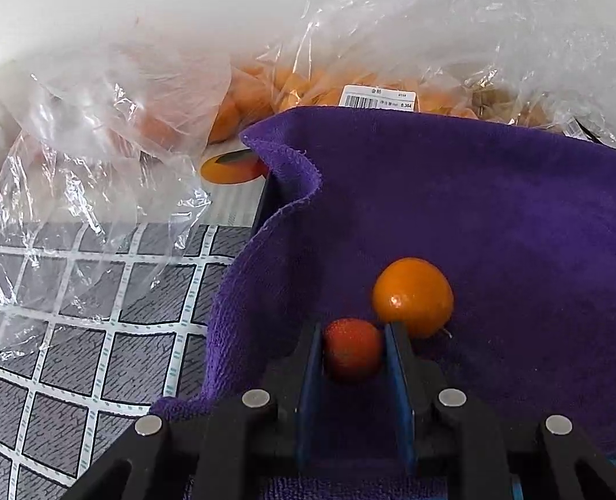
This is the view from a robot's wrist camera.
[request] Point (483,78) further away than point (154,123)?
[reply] yes
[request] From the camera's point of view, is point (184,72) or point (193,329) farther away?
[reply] point (184,72)
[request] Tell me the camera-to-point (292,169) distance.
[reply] 165 mm
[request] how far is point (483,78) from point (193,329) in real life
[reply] 299 mm
